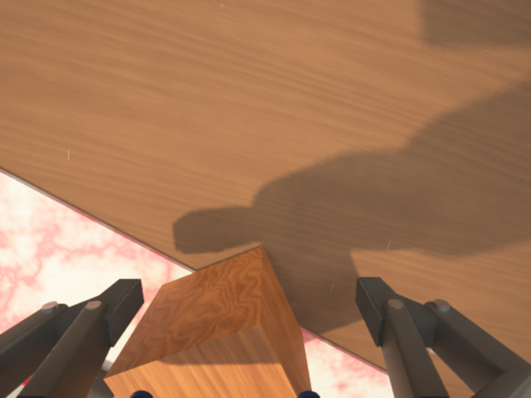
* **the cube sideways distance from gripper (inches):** 0.3 left
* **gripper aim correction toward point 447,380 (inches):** 4.6 right and 3.3 down
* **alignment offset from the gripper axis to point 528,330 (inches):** 6.2 right and 1.9 down
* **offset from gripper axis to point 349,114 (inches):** 1.8 right and 2.8 up
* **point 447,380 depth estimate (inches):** 6.9
